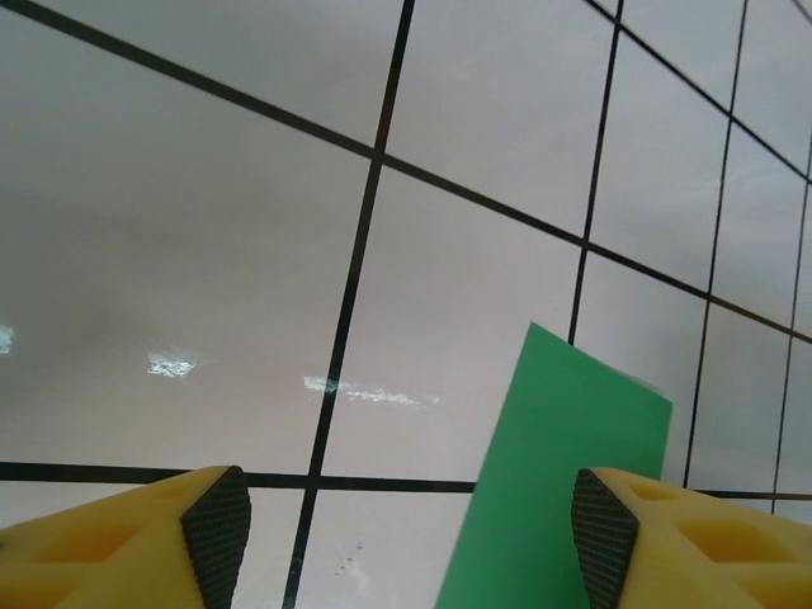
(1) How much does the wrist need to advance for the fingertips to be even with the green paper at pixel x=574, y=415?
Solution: 3.8 in
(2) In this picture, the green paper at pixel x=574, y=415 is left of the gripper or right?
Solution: Right
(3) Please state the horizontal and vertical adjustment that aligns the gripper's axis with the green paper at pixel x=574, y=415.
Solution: 2.7 in right and 2.3 in down
